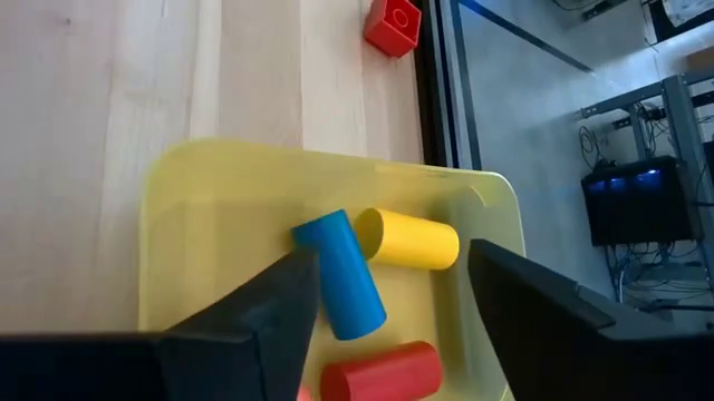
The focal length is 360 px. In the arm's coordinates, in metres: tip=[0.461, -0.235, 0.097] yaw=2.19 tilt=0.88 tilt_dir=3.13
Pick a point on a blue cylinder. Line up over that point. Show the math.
Blue cylinder: at (339, 273)
Going straight down, the gripper lands at: (268, 283)
Offset right in the image ~ 0.026 m
Offset up in the image ~ 0.004 m
Image right, in the arm's axes = (cos(yaw), sin(yaw)) = (cos(2.19), sin(2.19)) = (-0.580, 0.814)
Image up, in the arm's axes = (-sin(yaw), cos(yaw)) = (-0.814, -0.580)
Move = offset right * image right + offset up * image up = 0.026 * (-0.580, 0.814) + 0.004 * (-0.814, -0.580) = (-0.018, 0.019) m
Target = tip + move = (0.461, -0.235) + (-0.018, 0.019) = (0.443, -0.216) m
Length of the move = sqrt((-0.018)**2 + 0.019**2) = 0.026 m
Lined up before moving (within 0.02 m)? 0.026 >= 0.02, so no
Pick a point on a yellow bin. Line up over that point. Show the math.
Yellow bin: at (201, 223)
Going straight down, the gripper lands at: (268, 283)
Offset right in the image ~ -0.036 m
Offset up in the image ~ 0.026 m
Image right, in the arm's axes = (cos(yaw), sin(yaw)) = (cos(2.19), sin(2.19)) = (-0.580, 0.814)
Image up, in the arm's axes = (-sin(yaw), cos(yaw)) = (-0.814, -0.580)
Move = offset right * image right + offset up * image up = -0.036 * (-0.580, 0.814) + 0.026 * (-0.814, -0.580) = (0.000, -0.044) m
Target = tip + move = (0.461, -0.235) + (0.000, -0.044) = (0.461, -0.279) m
Length of the move = sqrt(0.000**2 + (-0.044)**2) = 0.044 m
Lined up before moving (within 0.02 m)? 0.044 >= 0.02, so no
